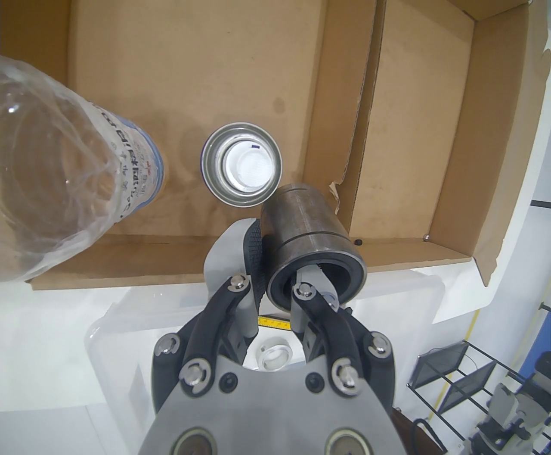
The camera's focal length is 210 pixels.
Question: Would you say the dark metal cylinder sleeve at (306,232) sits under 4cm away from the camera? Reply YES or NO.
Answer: NO

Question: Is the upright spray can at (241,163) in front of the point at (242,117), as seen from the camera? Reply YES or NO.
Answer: YES

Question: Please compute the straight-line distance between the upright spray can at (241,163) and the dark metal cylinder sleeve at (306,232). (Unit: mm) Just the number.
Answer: 47

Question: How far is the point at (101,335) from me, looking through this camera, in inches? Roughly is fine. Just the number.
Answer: 4

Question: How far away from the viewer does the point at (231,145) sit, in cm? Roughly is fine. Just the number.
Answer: 9

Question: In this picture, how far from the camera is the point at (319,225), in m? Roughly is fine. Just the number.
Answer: 0.11

